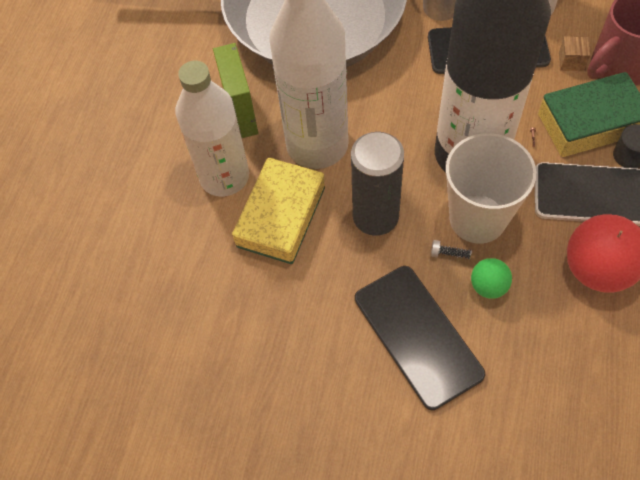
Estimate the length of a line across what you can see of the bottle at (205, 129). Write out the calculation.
True size ≈ 5.8 cm
Edges: (184, 136), (236, 119)
Size in the image = √((236 − 184)² + (136 − 119)²) = 55 px
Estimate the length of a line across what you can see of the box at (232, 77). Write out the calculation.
True size ≈ 10.9 cm
Edges: (223, 46), (249, 135)
Size in the image = √((249 − 223)² + (135 − 46)²) = 93 px
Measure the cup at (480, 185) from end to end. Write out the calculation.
True size ≈ 11.5 cm
Edges: (453, 227), (512, 139)
Size in the image = √((512 − 453)² + (227 − 139)²) = 106 px
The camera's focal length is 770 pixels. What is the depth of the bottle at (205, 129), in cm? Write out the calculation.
Distance = focal length × true size / size in the image = 770 × 5.8 / 55 = 81.2 cm
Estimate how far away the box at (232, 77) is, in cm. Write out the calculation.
Distance = focal length × true size / size in the image = 770 × 10.9 / 93 = 90.2 cm
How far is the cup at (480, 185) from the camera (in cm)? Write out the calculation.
Distance = focal length × true size / size in the image = 770 × 11.5 / 106 = 83.5 cm
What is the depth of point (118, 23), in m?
1.041
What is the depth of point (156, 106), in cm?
97.2
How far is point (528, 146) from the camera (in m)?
0.916
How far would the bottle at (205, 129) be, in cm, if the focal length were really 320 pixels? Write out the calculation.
Distance = focal length × true size / size in the image = 320 × 5.8 / 55 = 33.7 cm
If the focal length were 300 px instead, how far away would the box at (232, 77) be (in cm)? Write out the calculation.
Distance = focal length × true size / size in the image = 300 × 10.9 / 93 = 35.2 cm
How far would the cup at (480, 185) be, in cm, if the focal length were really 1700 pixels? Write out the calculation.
Distance = focal length × true size / size in the image = 1700 × 11.5 / 106 = 184.4 cm
